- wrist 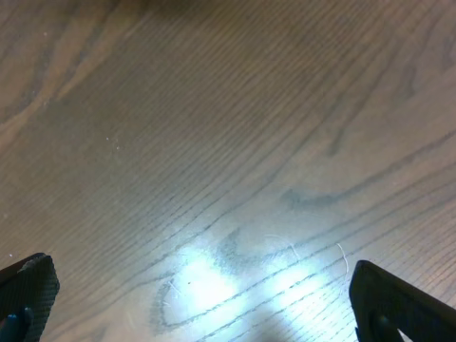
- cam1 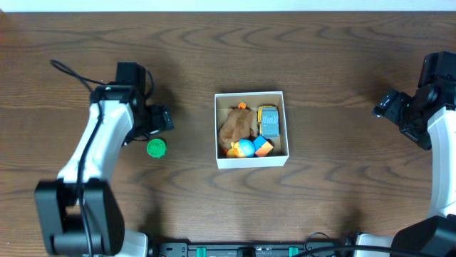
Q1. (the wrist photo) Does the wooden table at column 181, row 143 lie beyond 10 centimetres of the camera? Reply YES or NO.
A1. YES

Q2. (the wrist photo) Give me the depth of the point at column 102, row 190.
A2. 25.9 centimetres

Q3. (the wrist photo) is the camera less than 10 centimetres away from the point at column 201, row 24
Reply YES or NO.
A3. NO

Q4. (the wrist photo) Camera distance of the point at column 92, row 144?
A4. 25.1 centimetres

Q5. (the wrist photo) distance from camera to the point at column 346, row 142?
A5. 26.6 centimetres

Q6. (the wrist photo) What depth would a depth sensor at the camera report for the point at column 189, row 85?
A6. 24.7 centimetres

